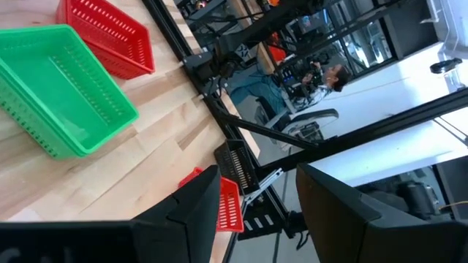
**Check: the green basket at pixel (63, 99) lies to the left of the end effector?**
Yes

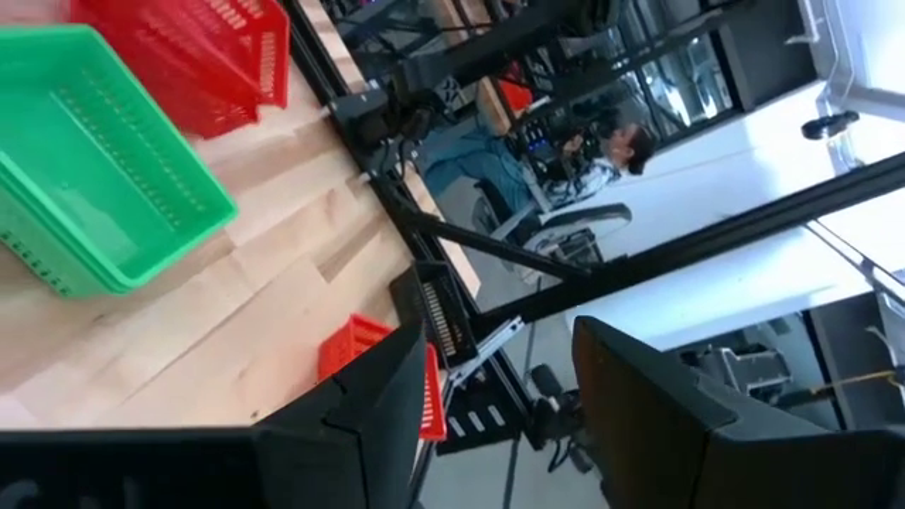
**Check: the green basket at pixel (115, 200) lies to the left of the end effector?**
Yes

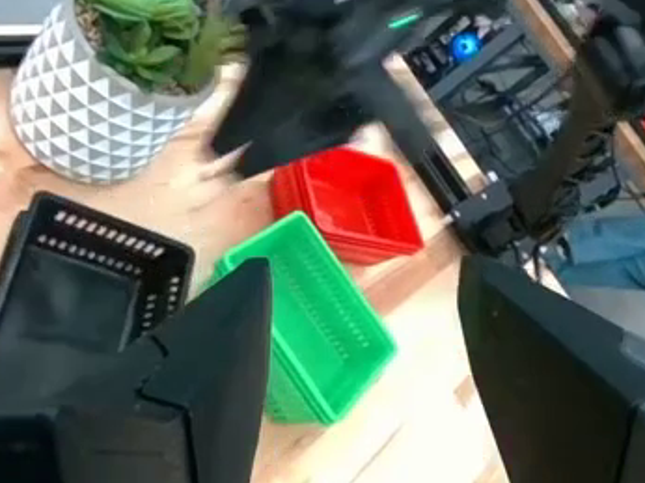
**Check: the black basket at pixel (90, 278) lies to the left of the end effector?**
Yes

